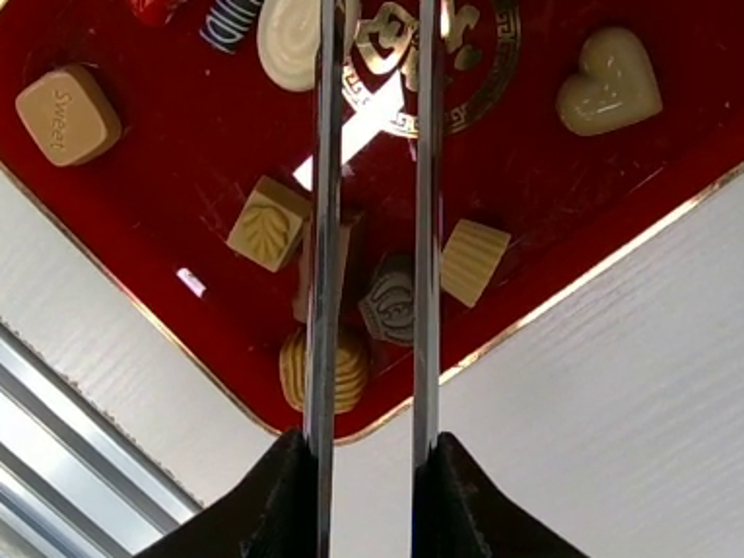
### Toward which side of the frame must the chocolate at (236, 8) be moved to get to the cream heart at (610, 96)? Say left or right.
right

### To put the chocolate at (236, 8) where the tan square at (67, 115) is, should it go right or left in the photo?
left

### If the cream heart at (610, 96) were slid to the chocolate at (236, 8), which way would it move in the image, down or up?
up

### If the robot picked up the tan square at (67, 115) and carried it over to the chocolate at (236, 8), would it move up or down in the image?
up

